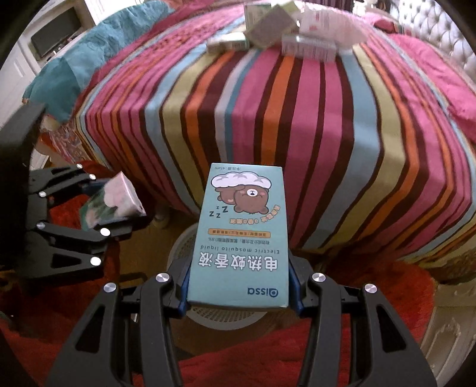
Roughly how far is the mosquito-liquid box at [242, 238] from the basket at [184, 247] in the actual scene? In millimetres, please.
360 millimetres
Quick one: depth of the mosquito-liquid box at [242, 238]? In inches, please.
3.5 inches
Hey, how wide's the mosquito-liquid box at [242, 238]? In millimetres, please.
46 millimetres
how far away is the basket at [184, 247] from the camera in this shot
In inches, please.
16.0 inches
